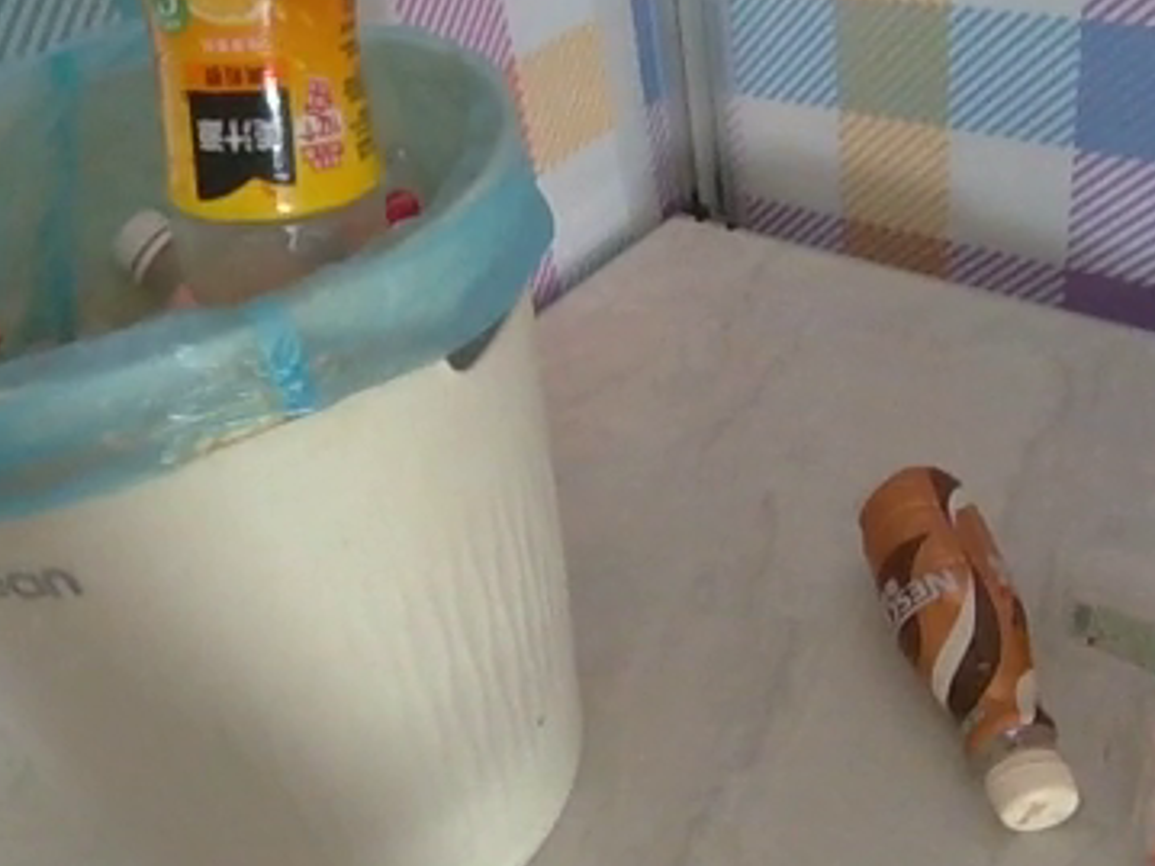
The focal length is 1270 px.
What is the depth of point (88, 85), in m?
0.527
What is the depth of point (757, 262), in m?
0.908
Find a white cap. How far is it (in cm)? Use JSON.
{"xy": [1034, 793], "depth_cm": 48.3}
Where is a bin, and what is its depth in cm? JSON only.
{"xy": [233, 552], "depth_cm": 36.1}
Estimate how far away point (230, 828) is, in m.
0.439
